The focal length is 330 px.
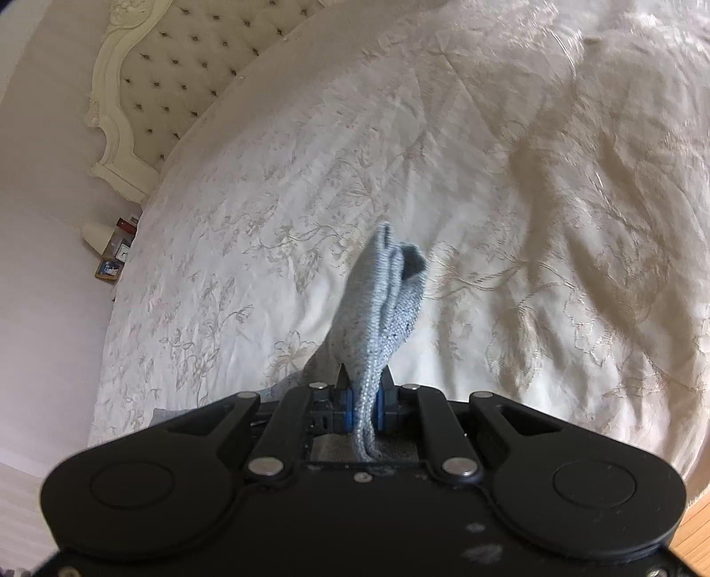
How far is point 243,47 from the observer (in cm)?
128.4

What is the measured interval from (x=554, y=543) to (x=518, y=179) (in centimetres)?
29.3

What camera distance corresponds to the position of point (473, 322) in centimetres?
26.5

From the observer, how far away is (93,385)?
1398 mm

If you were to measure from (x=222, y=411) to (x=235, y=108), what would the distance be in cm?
142.9

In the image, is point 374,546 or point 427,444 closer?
point 374,546

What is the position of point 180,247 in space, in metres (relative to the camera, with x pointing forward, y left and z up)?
(0.785, 0.478, 0.119)

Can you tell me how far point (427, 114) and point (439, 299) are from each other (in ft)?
0.760

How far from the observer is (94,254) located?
1.775 metres

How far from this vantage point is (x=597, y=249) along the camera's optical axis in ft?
0.623

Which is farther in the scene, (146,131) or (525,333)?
(146,131)

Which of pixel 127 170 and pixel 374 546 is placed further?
pixel 127 170

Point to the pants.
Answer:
(382, 306)

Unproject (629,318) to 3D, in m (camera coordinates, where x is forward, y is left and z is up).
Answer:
(0.170, -0.184, -0.018)

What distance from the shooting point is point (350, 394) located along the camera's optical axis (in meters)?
0.105

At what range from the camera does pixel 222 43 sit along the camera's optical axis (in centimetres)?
123.7

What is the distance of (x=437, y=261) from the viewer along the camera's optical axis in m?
0.312

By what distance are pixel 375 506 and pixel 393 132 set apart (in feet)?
1.427
